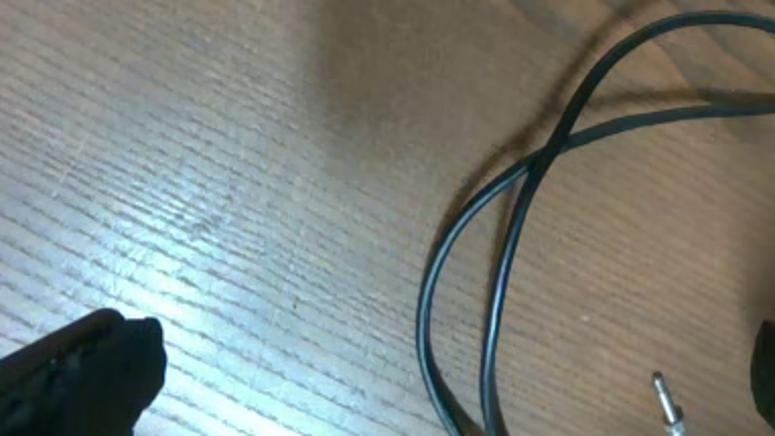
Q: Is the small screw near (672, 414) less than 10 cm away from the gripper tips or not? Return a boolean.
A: false
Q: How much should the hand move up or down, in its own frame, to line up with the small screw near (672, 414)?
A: down: 13.1 cm
